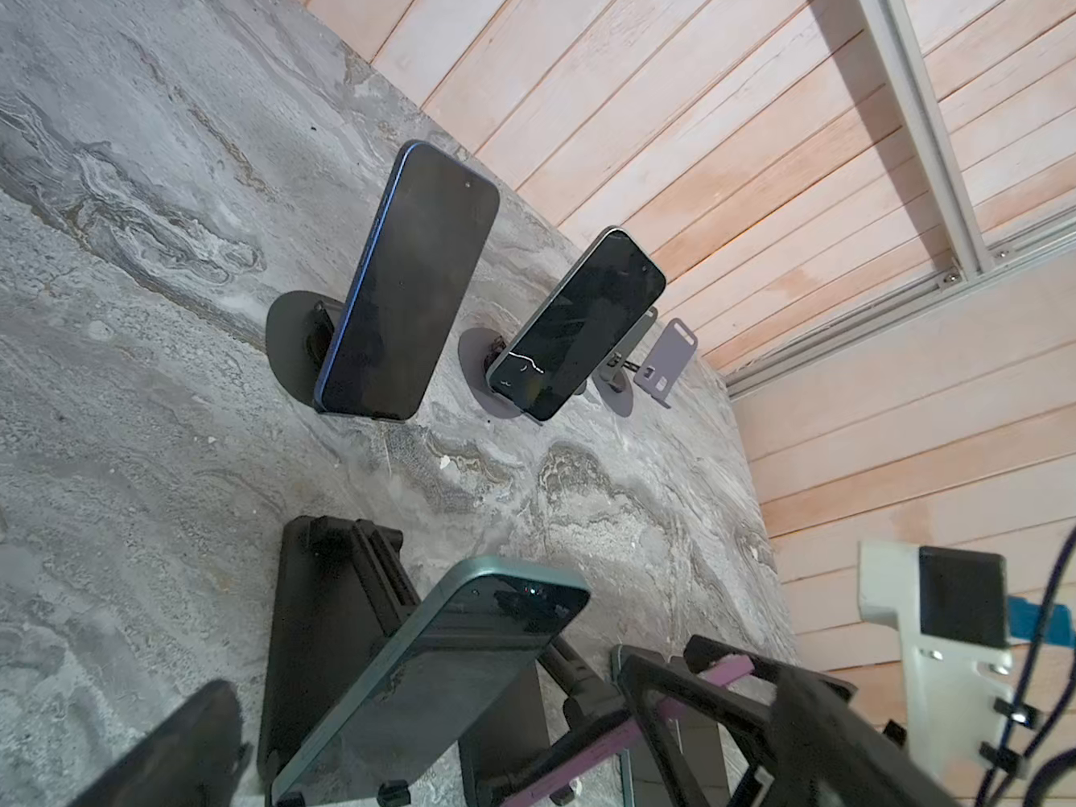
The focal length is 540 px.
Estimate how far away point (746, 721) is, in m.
0.213
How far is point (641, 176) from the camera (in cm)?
64.8
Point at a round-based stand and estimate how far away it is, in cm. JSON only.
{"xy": [297, 337], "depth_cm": 33.8}
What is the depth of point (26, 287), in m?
0.246
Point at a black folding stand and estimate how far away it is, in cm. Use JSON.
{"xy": [345, 599], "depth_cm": 29.1}
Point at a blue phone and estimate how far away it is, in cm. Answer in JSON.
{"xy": [436, 213], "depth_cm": 28.7}
